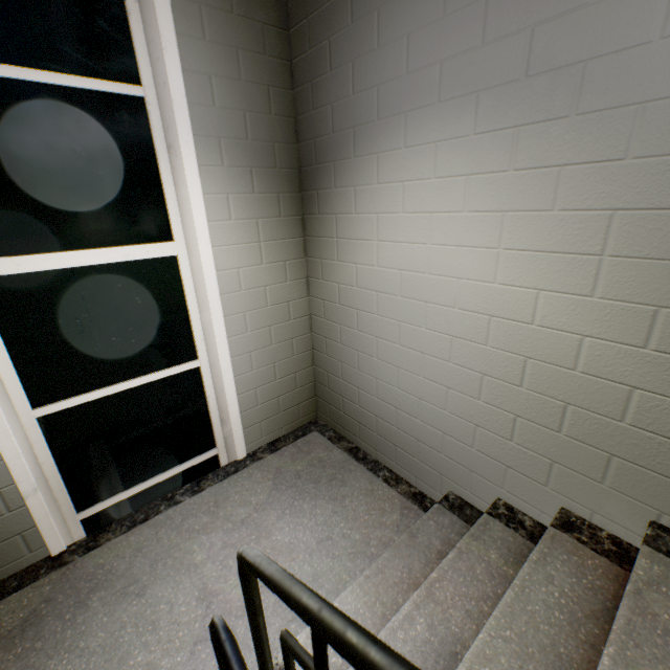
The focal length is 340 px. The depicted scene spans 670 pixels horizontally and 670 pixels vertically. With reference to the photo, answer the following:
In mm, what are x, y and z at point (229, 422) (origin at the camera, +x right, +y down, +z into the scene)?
(-857, 712, 2729)

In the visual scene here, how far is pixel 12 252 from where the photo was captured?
1.80 m

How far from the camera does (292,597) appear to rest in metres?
0.63

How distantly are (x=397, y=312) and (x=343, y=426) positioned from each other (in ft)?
4.38

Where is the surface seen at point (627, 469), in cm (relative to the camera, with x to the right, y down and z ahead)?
(124, 57, 142)

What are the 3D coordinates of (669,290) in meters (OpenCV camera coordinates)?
(1.18, -0.16, 1.18)

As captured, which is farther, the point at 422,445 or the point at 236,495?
the point at 236,495

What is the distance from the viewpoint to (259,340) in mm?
2711

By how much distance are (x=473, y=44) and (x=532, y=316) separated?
1.22 metres

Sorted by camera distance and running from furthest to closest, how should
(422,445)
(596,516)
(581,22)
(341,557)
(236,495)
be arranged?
(236,495), (422,445), (341,557), (596,516), (581,22)

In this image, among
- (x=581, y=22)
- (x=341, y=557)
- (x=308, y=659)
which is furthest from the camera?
(x=341, y=557)

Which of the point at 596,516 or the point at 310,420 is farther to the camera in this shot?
the point at 310,420

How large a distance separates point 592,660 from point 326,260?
7.94 ft

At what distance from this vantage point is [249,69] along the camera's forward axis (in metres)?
2.16

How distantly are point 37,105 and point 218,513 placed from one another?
2614 millimetres

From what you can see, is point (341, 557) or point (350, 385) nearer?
point (341, 557)

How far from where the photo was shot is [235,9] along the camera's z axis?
202 cm

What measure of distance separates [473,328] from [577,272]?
538 mm

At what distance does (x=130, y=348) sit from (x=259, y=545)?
1.55 meters

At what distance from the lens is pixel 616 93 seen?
3.79ft

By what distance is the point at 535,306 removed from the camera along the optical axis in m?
1.53

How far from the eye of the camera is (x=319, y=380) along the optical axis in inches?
124

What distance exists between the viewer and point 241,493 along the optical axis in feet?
8.23
